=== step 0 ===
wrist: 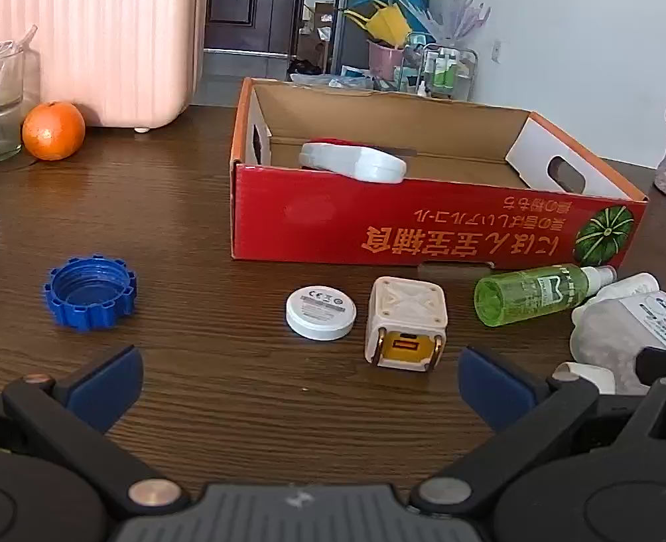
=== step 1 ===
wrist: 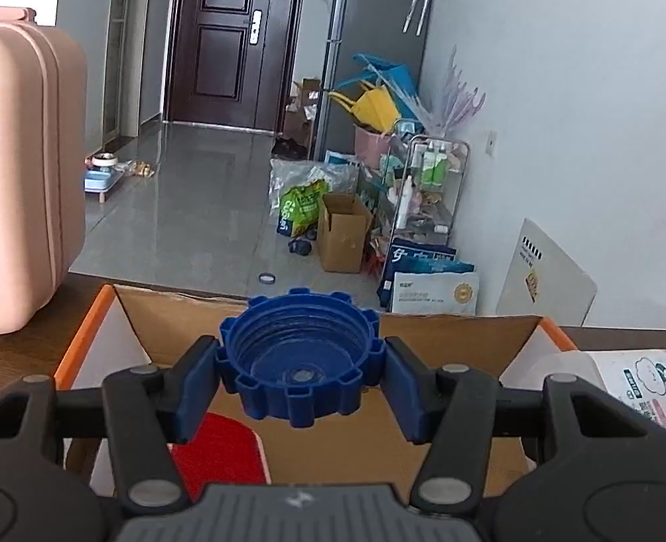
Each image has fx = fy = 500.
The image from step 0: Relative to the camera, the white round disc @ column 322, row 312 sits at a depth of 0.286 metres.
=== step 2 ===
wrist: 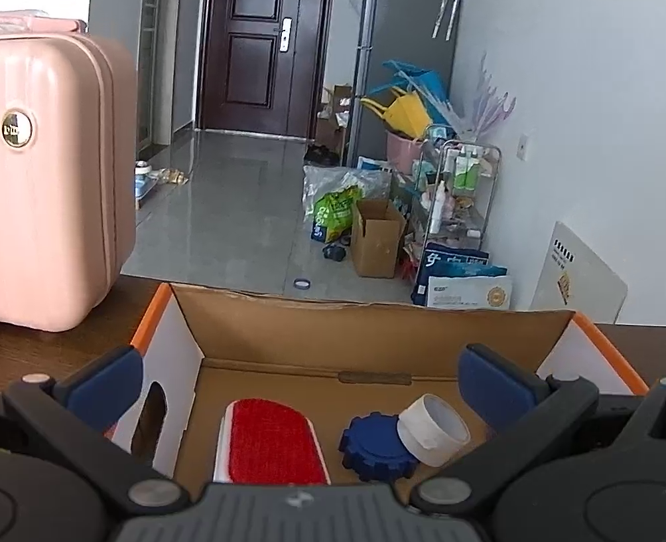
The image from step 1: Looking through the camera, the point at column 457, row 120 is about 2.030 metres away.
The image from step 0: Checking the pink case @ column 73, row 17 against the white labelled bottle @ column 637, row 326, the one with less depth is the white labelled bottle.
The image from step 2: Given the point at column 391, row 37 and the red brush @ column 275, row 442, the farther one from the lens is the point at column 391, row 37.
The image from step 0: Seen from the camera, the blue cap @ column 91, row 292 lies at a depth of 0.269 metres.
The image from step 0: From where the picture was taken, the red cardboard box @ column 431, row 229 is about 0.332 metres away.
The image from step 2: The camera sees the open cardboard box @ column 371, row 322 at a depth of 0.366 metres.
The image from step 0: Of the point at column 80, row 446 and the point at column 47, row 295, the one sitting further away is the point at column 47, row 295.
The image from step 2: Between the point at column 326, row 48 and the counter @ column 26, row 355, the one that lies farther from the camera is the point at column 326, row 48.
